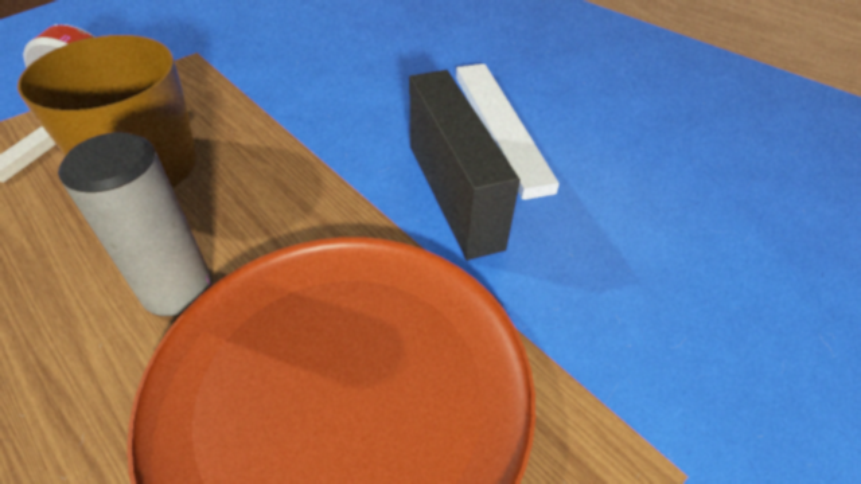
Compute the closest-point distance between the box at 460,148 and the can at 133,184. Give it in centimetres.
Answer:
About 19.8 cm.
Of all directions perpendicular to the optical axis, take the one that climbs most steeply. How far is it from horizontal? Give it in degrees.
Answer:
About 41 deg.
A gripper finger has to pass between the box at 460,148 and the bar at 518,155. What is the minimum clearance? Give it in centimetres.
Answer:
About 4.0 cm.
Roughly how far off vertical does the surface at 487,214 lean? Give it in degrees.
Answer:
About 0 deg.
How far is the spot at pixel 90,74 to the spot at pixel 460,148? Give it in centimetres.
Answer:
About 34.7 cm.
